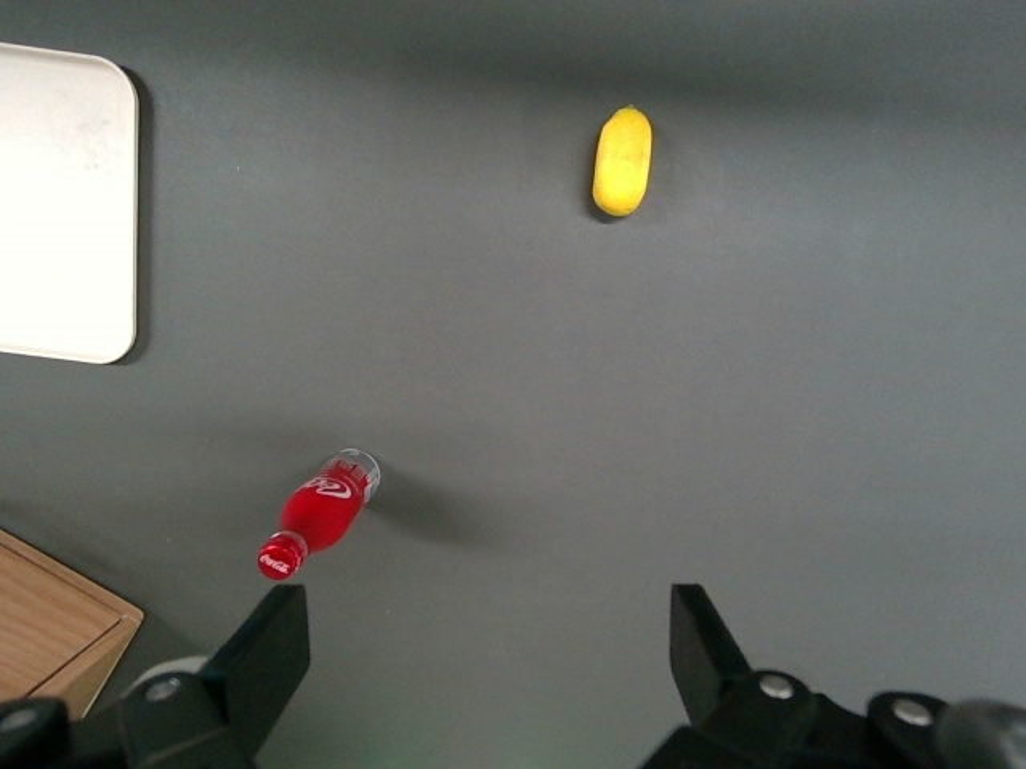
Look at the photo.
### What is the true 3D distance from the red bottle at (316,511) to the yellow lemon at (626,159)?
I'd say 375 mm.

### The yellow lemon at (626,159) width?
It measures about 46 mm.

### Estimate the distance between the camera and the red bottle at (316,511).
About 475 mm.

